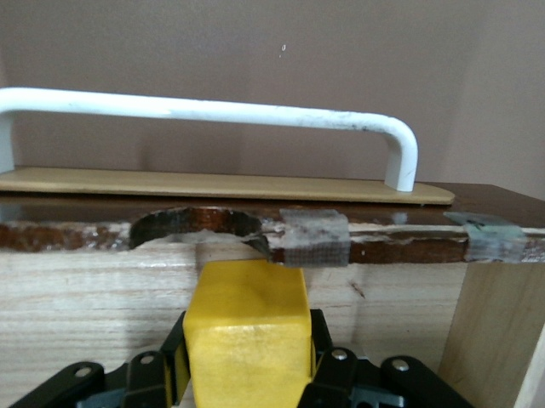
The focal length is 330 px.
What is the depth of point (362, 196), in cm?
12.1
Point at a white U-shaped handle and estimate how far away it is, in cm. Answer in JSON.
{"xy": [15, 99], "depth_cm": 10.8}
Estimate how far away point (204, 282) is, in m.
0.149
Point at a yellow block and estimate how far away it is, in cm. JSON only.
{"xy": [247, 322], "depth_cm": 12.5}
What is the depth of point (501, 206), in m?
0.136
